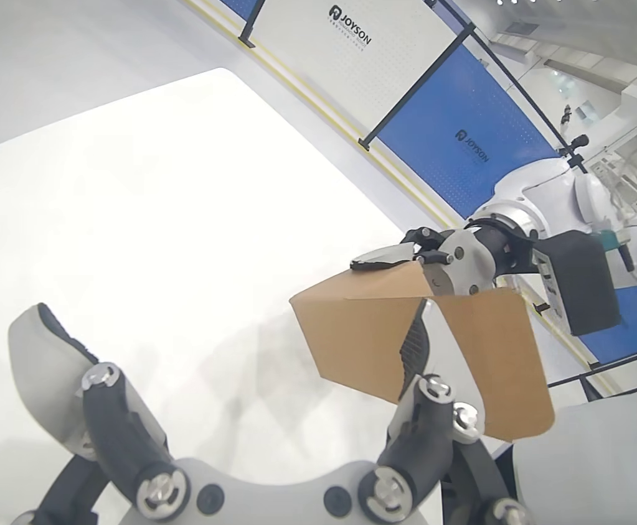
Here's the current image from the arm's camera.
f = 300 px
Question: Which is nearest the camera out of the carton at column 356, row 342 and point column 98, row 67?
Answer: the carton at column 356, row 342

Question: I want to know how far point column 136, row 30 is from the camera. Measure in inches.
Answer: 66.1 in

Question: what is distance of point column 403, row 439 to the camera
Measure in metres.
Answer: 0.073 m

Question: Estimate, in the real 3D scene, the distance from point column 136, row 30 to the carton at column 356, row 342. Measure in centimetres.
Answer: 233.6 cm

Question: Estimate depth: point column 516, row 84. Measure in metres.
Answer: 2.530 m

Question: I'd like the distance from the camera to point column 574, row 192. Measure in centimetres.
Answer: 32.8 cm

